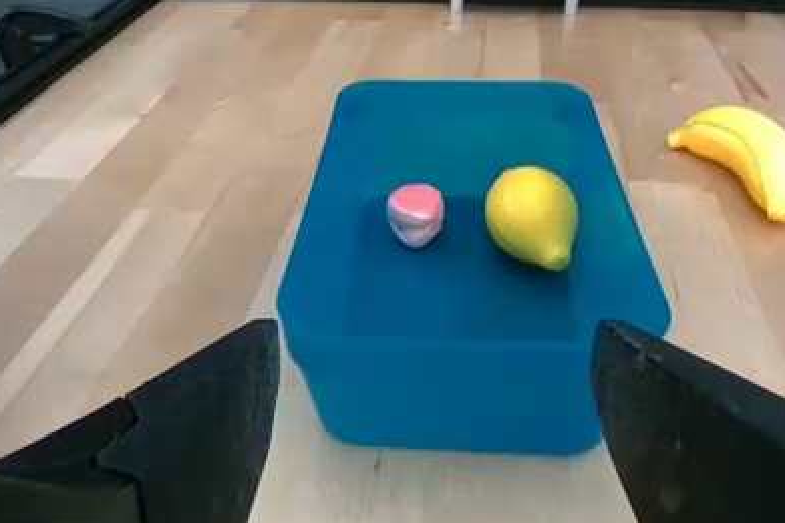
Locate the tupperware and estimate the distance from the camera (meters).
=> 455,252, 0.332 m
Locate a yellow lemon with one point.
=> 534,218
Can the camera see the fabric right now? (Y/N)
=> N
